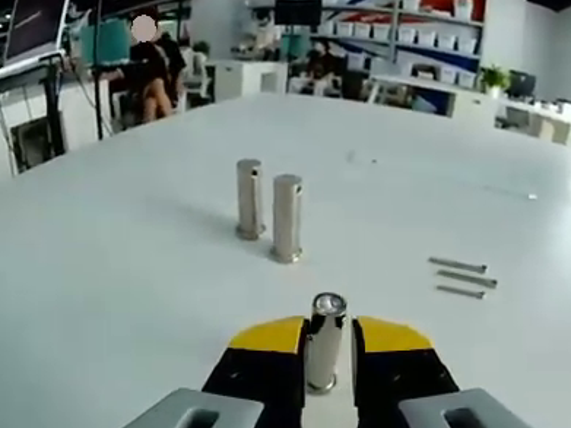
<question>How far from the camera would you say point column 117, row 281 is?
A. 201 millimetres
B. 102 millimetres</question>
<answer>A.</answer>
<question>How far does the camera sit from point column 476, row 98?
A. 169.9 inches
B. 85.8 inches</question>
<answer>B.</answer>
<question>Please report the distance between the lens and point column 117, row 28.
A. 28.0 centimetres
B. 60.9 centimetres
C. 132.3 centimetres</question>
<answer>C.</answer>
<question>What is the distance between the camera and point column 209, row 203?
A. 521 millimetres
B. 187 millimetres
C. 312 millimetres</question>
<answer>C.</answer>
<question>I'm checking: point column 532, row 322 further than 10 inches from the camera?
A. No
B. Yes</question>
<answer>A.</answer>
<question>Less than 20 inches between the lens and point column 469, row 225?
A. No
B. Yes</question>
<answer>B.</answer>
